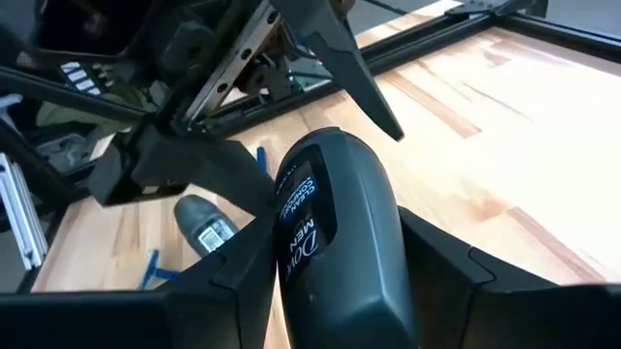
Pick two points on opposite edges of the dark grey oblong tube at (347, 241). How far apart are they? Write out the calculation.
Physical span ≈ 3.6 cm
Edge pixels: (276, 253), (402, 233)
Span in pixels = √((402 − 276)² + (253 − 233)²) = 128 px
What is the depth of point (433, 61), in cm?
47.7
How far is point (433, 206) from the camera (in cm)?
28.9
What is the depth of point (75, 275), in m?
0.355
